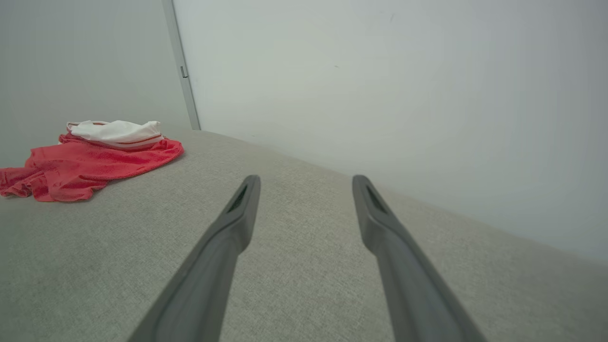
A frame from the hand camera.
**Give me the depth of the surface at (270,286).**
about 21.5cm

**How far does the camera sit from the surface at (505,44)?**
about 34.3cm

**Tell me the distance between the surface at (391,175) and the surface at (463,123).**
about 17.4cm

**Determine whether the surface at (58,279) is located at a distance greater than 9cm from the camera.**
yes

**I want to know how far the surface at (391,175) is from the camera.**
about 52.8cm

**Which is farther away in this picture, the surface at (463,123) or the surface at (296,139)?**
the surface at (296,139)

